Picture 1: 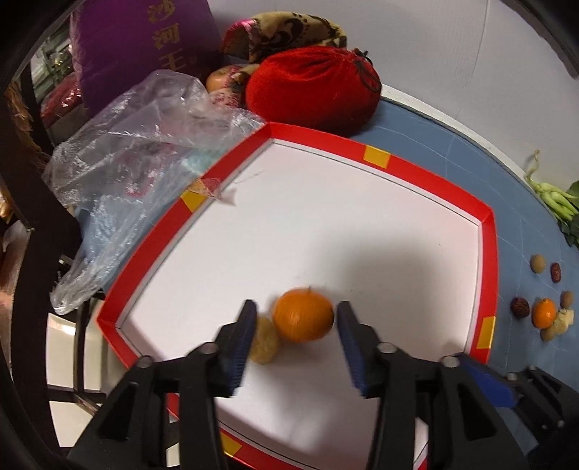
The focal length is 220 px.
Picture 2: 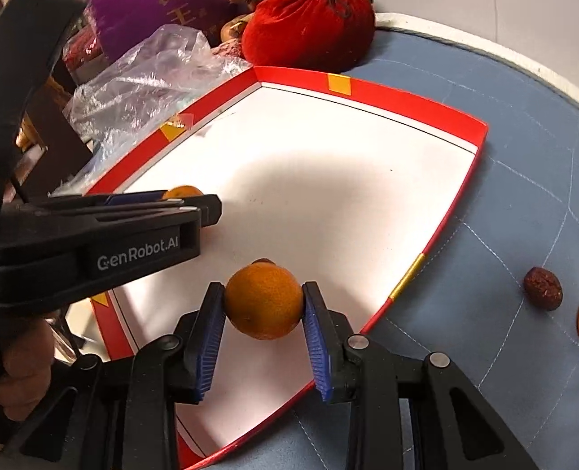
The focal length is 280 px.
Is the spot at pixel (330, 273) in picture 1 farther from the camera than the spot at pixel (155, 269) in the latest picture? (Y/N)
Y

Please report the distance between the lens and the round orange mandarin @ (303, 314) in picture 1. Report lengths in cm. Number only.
11.3

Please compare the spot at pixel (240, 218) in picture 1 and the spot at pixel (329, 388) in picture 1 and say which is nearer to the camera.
spot at pixel (329, 388) in picture 1

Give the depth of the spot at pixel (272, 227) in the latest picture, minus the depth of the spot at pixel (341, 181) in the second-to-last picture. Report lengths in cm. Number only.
-2.9

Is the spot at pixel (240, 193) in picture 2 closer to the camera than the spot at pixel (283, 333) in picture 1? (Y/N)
N

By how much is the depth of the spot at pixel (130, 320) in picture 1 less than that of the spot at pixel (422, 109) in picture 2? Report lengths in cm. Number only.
3.5

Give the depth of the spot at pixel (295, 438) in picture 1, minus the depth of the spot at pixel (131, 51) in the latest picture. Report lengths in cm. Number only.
-19.8

